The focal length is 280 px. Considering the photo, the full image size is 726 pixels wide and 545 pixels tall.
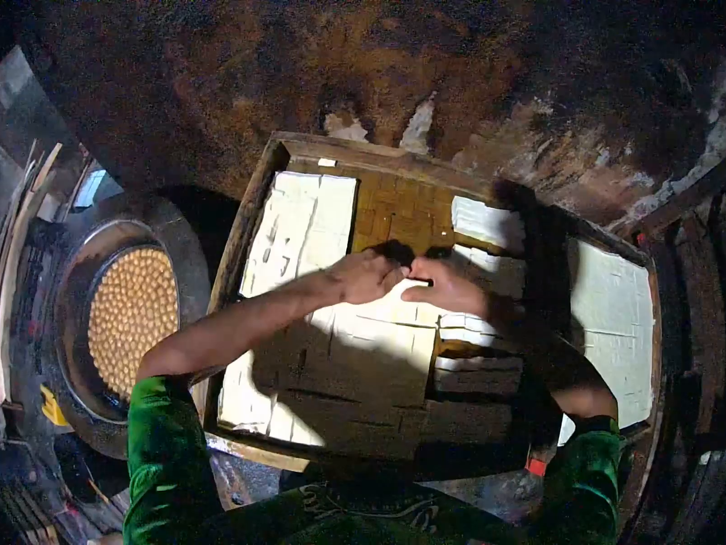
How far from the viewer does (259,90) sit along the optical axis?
0.704 m

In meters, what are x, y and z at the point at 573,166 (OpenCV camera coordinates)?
(0.749, -0.379, 0.730)

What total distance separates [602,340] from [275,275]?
0.787m

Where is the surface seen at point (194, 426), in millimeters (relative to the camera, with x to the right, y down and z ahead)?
(-179, 162, 223)

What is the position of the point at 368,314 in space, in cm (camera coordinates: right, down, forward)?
(0.9, 6.8, 45.4)

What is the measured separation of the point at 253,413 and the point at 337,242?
326 mm

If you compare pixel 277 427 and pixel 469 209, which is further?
pixel 469 209

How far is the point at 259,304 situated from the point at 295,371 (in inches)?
6.17

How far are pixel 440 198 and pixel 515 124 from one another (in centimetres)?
41.1

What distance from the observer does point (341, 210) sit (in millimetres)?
503

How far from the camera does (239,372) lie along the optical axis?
0.405 m

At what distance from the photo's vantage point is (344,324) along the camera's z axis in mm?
446

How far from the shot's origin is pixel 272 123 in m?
0.784

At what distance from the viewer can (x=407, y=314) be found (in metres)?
0.462

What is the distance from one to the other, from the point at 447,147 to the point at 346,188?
1.653ft

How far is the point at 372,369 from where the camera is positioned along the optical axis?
1.399 feet

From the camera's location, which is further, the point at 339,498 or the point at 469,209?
the point at 469,209

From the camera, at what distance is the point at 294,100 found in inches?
28.20

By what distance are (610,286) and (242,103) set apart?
1270 millimetres

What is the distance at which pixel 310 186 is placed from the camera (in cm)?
51.8
